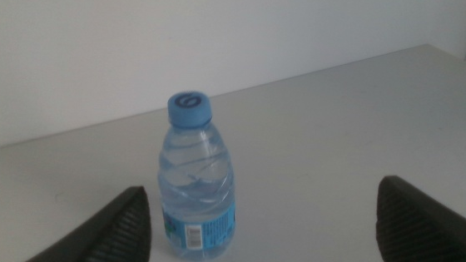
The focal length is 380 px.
i need the depth for the bottle

About 29.5 centimetres

What's the distance to the blue cap from the camera position?

About 28.0 centimetres

will need to grip the blue cap, how wide is it

About 3.1 centimetres

